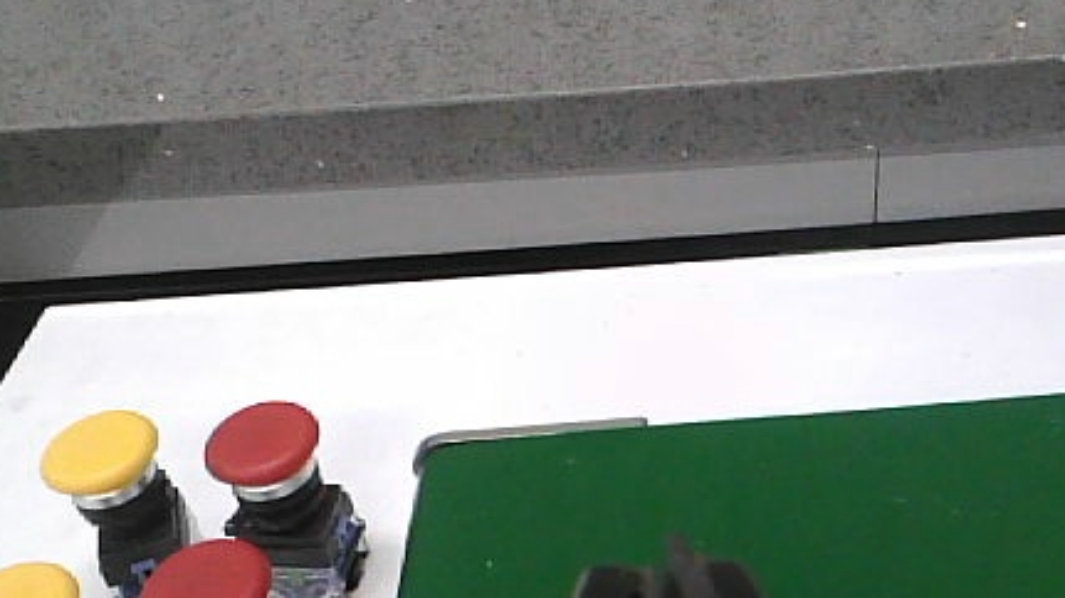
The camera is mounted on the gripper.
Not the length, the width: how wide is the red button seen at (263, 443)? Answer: 1.5 in
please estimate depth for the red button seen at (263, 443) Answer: 16.0 in
